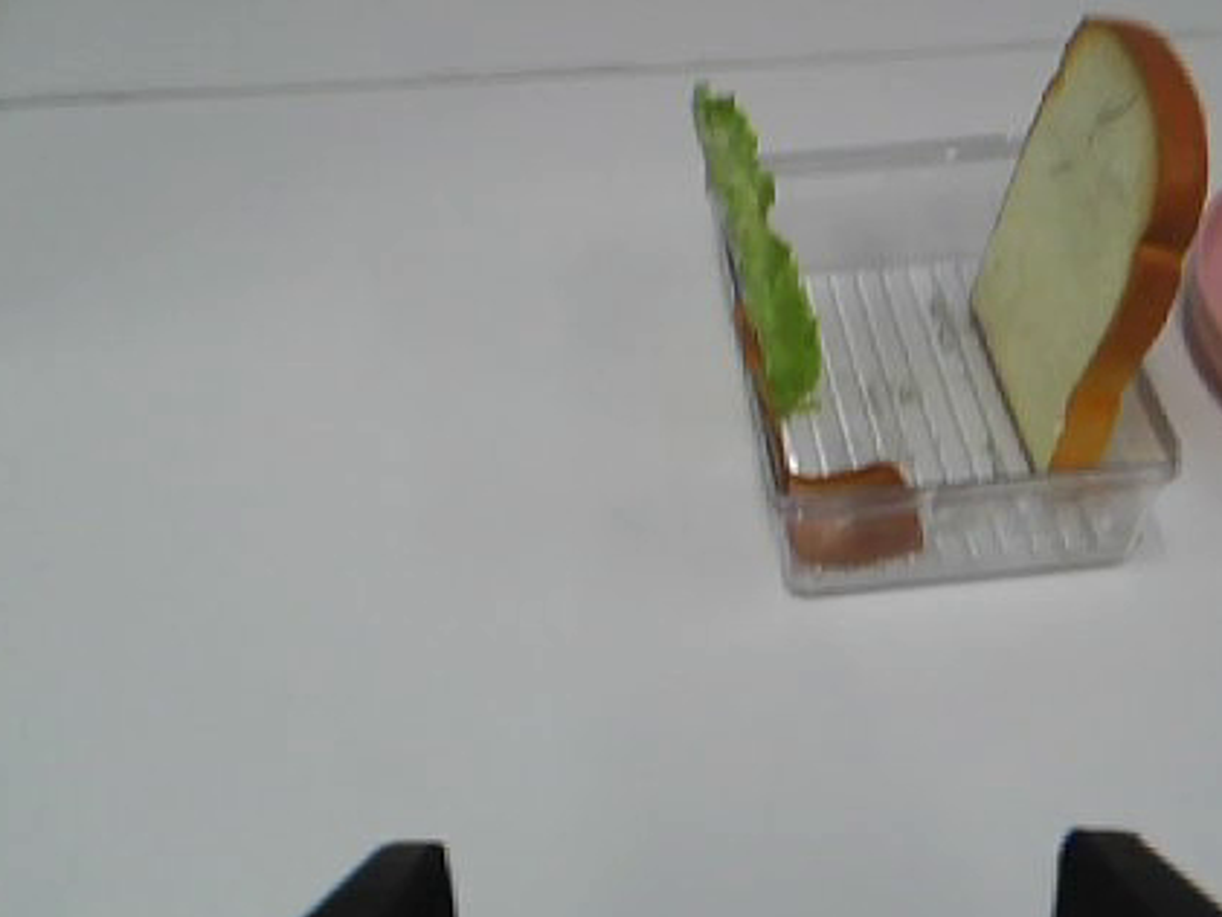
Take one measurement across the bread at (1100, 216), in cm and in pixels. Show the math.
True size ≈ 14.3 cm
Edge pixels: (1022, 438), (1163, 39)
Size in the image = √((1163 − 1022)² + (438 − 39)²) = 423 px
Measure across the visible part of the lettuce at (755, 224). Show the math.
True size ≈ 11.7 cm
Edge pixels: (720, 95), (806, 408)
Size in the image = √((806 − 720)² + (408 − 95)²) = 325 px
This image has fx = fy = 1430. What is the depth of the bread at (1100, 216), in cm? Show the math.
Distance from the camera = focal length × true size / size in the image = 1430 × 14.3 / 423 = 48.3 cm
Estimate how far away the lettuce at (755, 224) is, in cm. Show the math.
Distance from the camera = focal length × true size / size in the image = 1430 × 11.7 / 325 = 51.5 cm
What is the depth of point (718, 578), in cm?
48.8
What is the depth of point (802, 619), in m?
0.475
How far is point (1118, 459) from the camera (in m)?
0.498
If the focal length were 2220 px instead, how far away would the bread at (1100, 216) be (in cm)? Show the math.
Distance from the camera = focal length × true size / size in the image = 2220 × 14.3 / 423 = 75.0 cm
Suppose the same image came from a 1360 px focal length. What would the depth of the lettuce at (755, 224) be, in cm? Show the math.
Distance from the camera = focal length × true size / size in the image = 1360 × 11.7 / 325 = 49.0 cm
